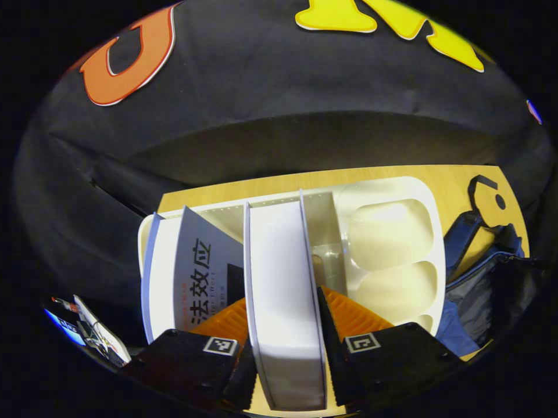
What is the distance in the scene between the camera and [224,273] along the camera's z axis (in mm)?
140

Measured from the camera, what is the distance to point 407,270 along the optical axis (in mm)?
128

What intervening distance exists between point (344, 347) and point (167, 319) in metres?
0.101

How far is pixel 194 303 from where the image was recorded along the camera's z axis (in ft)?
0.315

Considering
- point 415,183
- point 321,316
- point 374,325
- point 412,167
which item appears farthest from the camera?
point 412,167

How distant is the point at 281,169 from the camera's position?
0.395 meters

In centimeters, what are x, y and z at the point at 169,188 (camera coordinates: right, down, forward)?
(-33.4, -7.0, 48.7)

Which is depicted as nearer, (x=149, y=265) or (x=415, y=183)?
(x=149, y=265)

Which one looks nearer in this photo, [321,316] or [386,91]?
[321,316]

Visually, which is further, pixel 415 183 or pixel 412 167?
pixel 412 167

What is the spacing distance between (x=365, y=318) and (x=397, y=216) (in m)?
0.106

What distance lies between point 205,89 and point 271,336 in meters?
0.324

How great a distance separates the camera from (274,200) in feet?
0.515

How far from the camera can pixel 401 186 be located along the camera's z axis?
135 mm

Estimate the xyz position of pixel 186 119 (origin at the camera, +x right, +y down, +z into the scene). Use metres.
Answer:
(-0.158, -0.171, 0.250)

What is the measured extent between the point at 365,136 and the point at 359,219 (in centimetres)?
21.8

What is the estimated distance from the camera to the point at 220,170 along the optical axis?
1.279 feet

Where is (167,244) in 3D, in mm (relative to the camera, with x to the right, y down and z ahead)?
(-73, 26, 103)

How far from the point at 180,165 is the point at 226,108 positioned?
203mm

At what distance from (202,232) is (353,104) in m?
0.269

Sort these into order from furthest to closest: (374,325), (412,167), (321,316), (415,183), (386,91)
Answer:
(412,167)
(386,91)
(415,183)
(321,316)
(374,325)

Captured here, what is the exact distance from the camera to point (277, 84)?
0.199 meters

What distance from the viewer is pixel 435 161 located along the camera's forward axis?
31.1 centimetres
